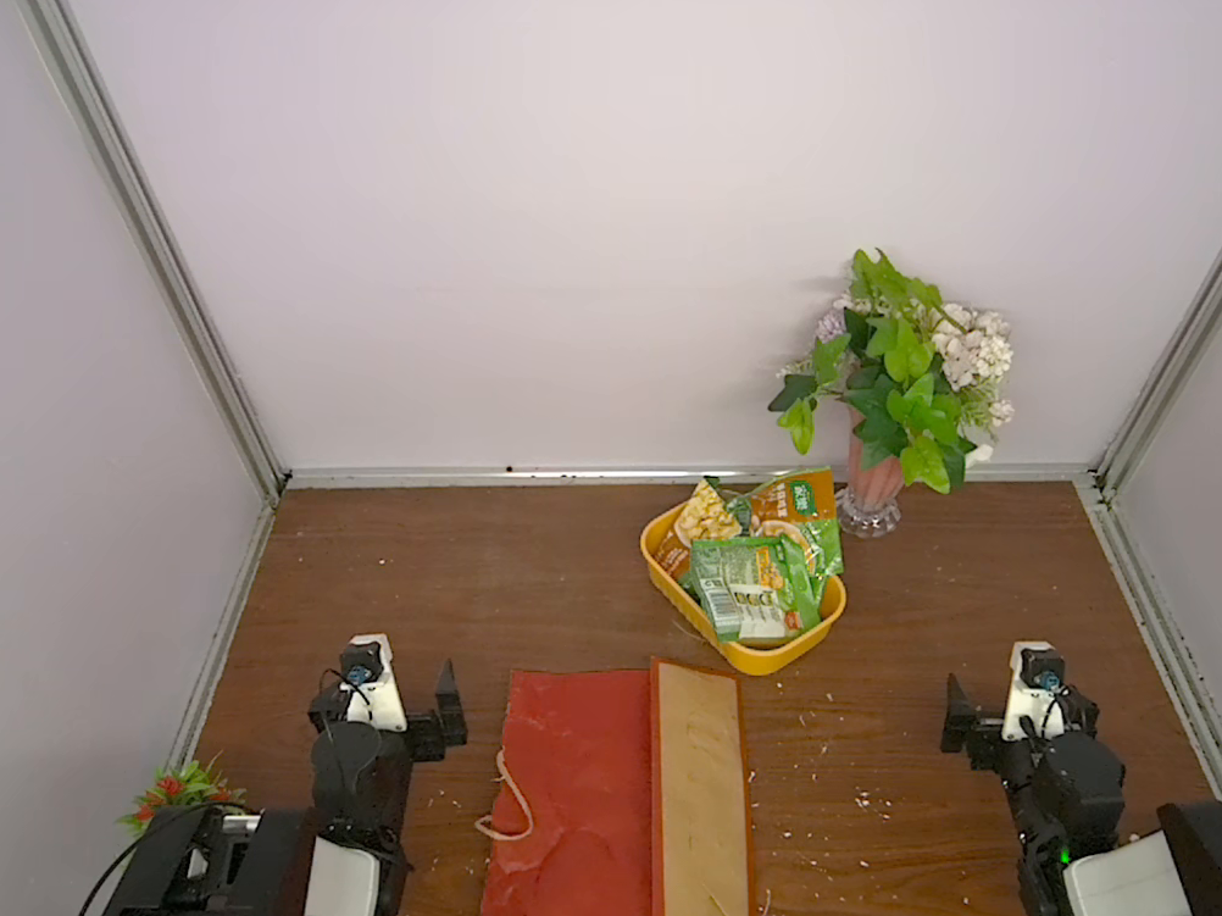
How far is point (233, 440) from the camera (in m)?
1.180
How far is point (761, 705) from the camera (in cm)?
100.8
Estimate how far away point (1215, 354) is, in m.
1.059
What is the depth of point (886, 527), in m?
1.174
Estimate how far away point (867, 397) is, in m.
0.908
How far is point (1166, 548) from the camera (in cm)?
118.8
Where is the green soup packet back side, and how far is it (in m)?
(753, 590), 1.030 m
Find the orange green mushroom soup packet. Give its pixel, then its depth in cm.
(801, 508), 105.3 cm
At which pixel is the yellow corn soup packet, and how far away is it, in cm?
(707, 514), 108.0 cm
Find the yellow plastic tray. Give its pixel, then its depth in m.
(755, 660), 0.996 m
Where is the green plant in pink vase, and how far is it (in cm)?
(916, 372), 90.3 cm
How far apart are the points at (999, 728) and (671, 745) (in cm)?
32.2
